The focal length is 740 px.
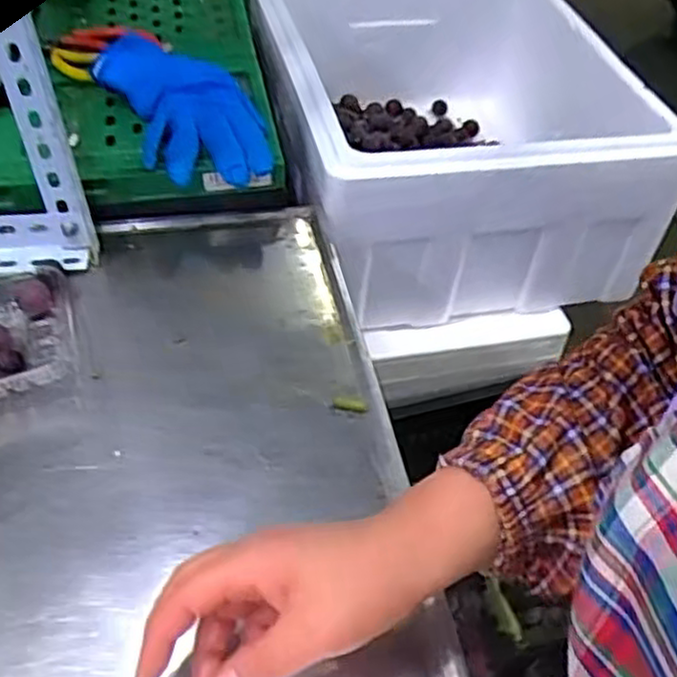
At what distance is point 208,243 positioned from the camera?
0.661 m

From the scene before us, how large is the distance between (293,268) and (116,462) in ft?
0.720

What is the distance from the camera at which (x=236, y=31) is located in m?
0.806

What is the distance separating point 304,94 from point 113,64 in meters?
0.188

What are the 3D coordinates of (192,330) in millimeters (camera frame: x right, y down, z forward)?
(-112, -6, 569)

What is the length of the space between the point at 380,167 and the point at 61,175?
257 millimetres

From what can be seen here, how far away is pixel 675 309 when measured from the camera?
36.4cm

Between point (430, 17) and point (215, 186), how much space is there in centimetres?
42.5

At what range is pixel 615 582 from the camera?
212mm

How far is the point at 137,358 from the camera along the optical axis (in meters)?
0.543

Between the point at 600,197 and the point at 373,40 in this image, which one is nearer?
the point at 600,197

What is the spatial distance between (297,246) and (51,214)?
0.655ft

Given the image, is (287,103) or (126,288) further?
(287,103)

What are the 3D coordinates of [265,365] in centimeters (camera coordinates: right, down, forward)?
(-5.3, 2.0, 54.4)

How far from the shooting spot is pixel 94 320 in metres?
0.560

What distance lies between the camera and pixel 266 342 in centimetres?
55.7

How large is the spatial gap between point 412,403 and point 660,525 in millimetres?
607

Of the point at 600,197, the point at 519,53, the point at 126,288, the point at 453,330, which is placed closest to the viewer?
the point at 126,288

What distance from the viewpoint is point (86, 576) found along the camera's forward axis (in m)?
0.435

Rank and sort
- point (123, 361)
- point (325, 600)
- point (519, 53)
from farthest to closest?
point (519, 53) > point (123, 361) > point (325, 600)

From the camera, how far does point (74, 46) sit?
2.400ft

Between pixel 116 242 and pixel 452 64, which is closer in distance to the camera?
pixel 116 242

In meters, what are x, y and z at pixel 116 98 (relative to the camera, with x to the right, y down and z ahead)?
(-0.202, -0.218, 0.679)
